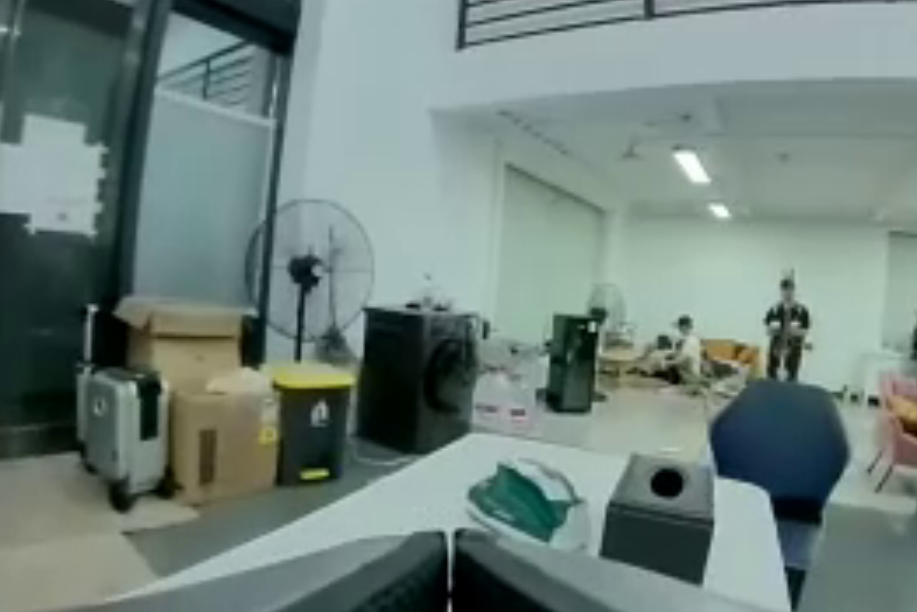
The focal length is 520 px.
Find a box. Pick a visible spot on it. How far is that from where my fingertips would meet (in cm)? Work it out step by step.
Where the fingertips would meet: pixel (422, 519), depth ≈ 10.7 cm
Box: pixel (180, 340), depth ≈ 222.9 cm
Forward = object depth - fingertip depth = 222.9 - 10.7 = 212.2 cm
Right of the fingertips ≈ -124.1 cm
Down from the fingertips ≈ 26.0 cm
Straight-line distance = √(forward² + right² + down²) = √(212.2² + (-124.1)² + 26.0²) = 247.2 cm
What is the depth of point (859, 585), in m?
1.703
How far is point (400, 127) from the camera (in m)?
3.598
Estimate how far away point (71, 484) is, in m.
1.890
